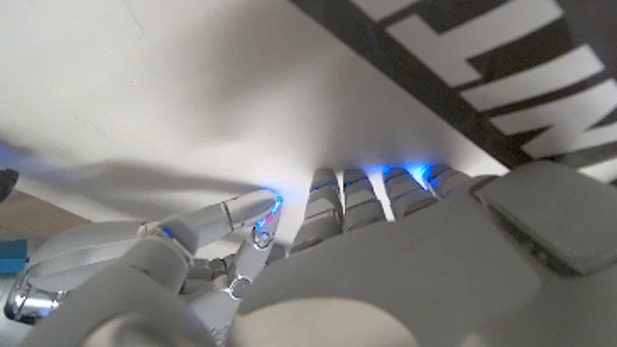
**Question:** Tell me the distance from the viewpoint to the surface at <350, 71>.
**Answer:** 5.9 in

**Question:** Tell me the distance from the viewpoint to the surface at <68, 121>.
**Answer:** 9.4 in

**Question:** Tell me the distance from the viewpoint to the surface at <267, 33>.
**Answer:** 5.6 in

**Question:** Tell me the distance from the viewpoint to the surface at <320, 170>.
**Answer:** 8.5 in

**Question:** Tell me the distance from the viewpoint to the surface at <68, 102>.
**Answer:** 8.7 in

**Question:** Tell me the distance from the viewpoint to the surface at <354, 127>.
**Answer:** 7.1 in

